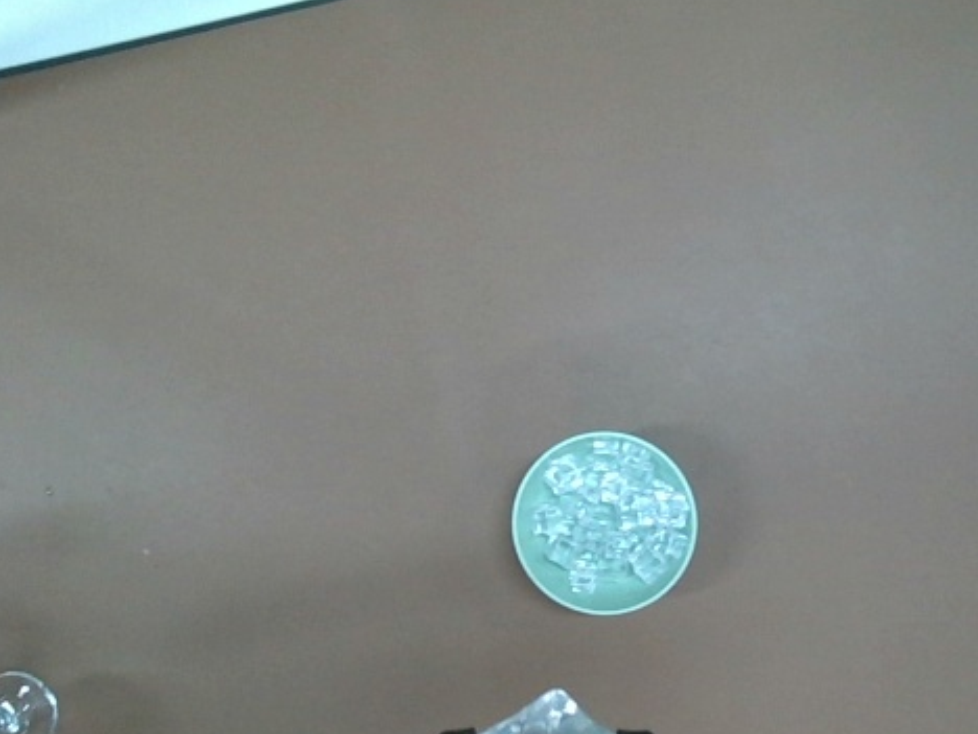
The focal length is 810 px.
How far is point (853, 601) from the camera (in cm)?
63.8
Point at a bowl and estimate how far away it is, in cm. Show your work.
Position in the image: (604, 523)
Edge pixels: (604, 431), (604, 615)
Apparent size = 615 - 431 = 184 px
Real size ≈ 13.8 cm
Distance from the camera = focal length · real size / apparent size = 810 · 13.8 / 184 = 60.8 cm
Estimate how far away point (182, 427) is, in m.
0.654
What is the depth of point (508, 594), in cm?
65.1
